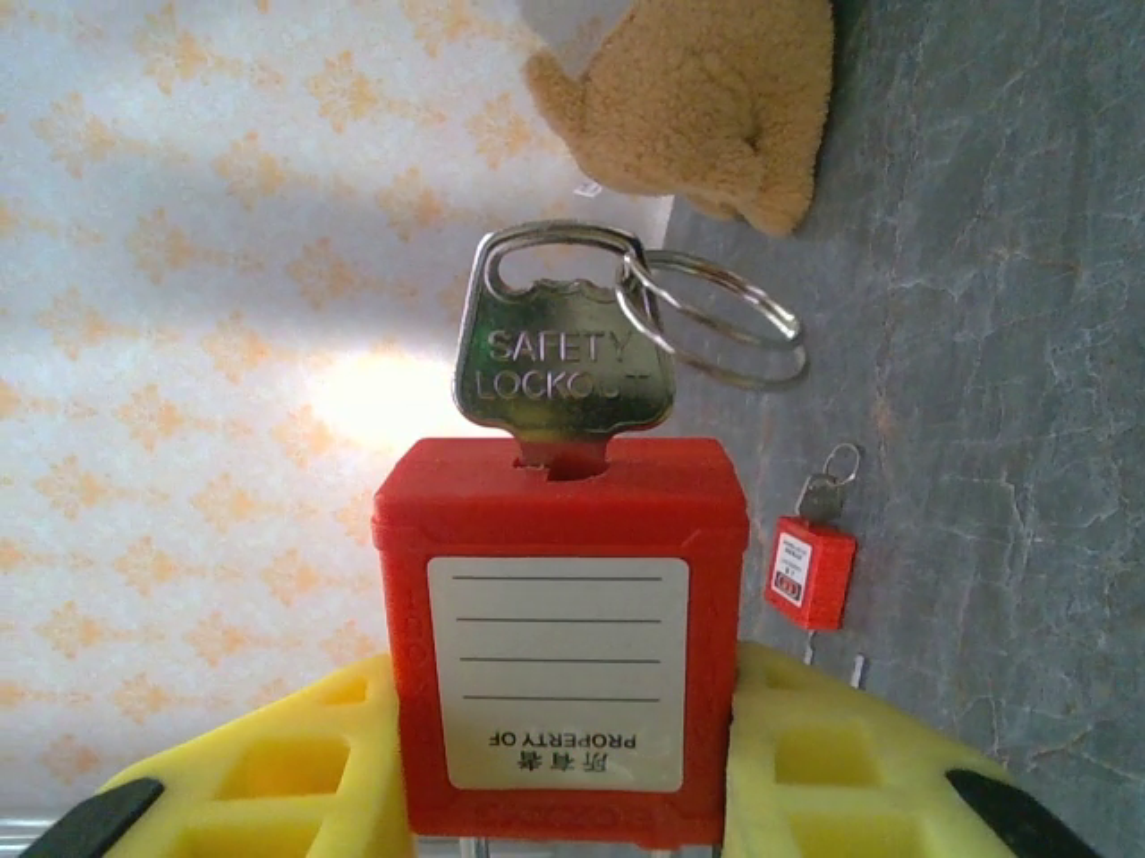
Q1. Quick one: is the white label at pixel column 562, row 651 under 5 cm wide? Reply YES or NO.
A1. YES.

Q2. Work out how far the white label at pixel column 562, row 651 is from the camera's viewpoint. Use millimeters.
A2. The white label at pixel column 562, row 651 sits about 73 mm away.

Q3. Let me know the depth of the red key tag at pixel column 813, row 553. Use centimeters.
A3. I'd estimate 32 cm.

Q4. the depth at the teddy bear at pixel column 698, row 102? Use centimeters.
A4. Estimated at 36 cm.

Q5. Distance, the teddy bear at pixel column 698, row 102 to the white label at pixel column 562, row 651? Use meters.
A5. I get 0.35 m.

